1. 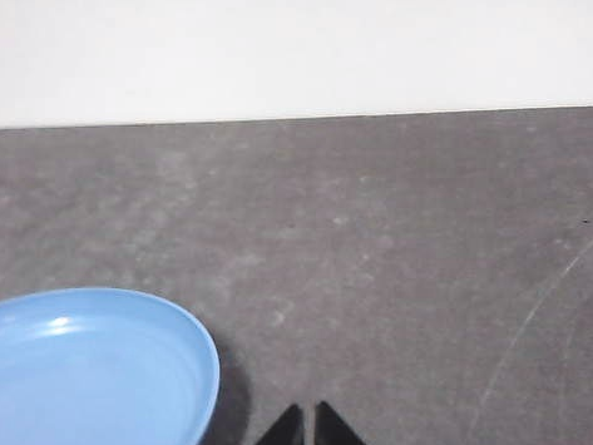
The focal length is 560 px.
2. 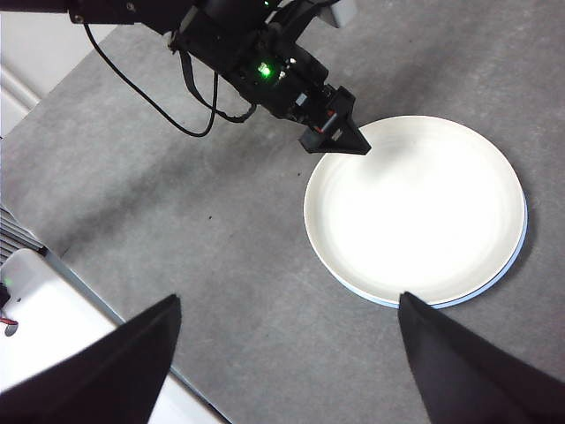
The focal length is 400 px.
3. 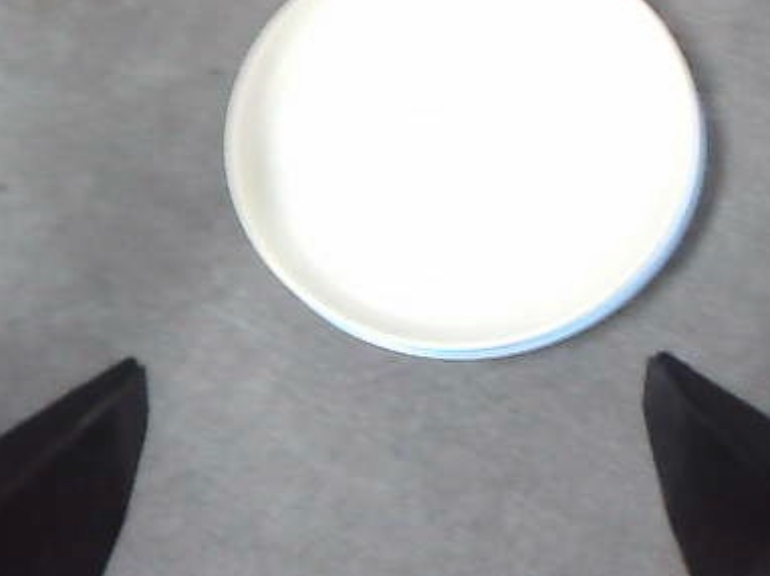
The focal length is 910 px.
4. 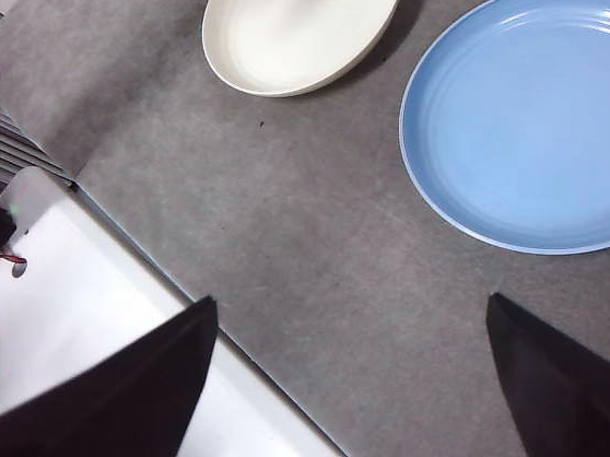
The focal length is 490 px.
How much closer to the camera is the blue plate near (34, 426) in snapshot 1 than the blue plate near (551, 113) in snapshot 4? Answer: 54 mm.
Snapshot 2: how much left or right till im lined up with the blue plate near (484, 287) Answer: Right: 167 mm.
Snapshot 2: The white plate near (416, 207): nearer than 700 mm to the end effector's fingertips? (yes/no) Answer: Yes.
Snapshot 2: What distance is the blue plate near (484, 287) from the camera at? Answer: 344 mm.
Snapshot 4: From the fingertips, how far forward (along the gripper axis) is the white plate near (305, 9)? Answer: 387 mm.
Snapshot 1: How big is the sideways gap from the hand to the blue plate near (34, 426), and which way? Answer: Left: 139 mm.
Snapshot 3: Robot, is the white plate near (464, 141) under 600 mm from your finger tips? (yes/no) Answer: Yes.
